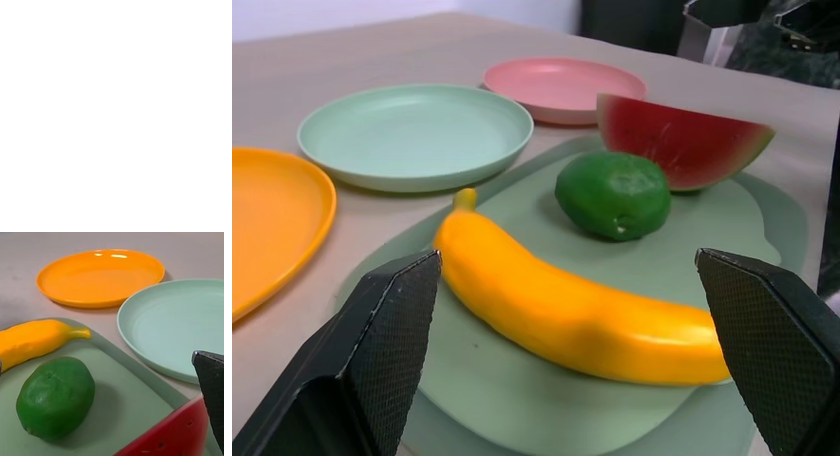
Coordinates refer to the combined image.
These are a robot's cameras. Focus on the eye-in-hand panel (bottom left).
<question>Estimate how far pixel [157, 362] lies from pixel [33, 324] in the physical scene. (in metres) Format: JSON</question>
<answer>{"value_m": 0.134}</answer>
<question>Find the distance between pixel [16, 268] and the camera. (in metres) Format: JSON</question>
<answer>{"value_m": 0.536}</answer>
<question>which of pixel [20, 280] and pixel [157, 362] does the camera see from farther away
Format: JSON</question>
<answer>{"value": "pixel [20, 280]"}</answer>
<question>Can you see whether pixel [77, 271] or pixel [33, 324] is farther from the camera? Format: JSON</question>
<answer>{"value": "pixel [77, 271]"}</answer>
